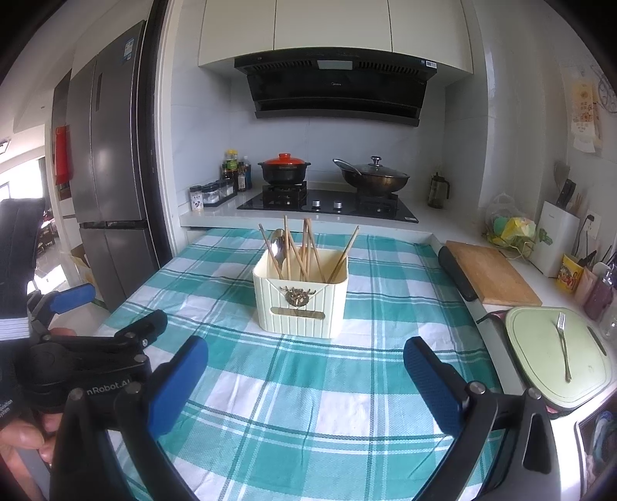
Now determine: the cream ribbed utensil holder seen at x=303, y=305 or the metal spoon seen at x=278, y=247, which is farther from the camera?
the metal spoon

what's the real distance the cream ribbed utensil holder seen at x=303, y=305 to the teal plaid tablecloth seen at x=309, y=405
16.5 cm

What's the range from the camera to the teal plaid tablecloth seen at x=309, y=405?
30.9 cm

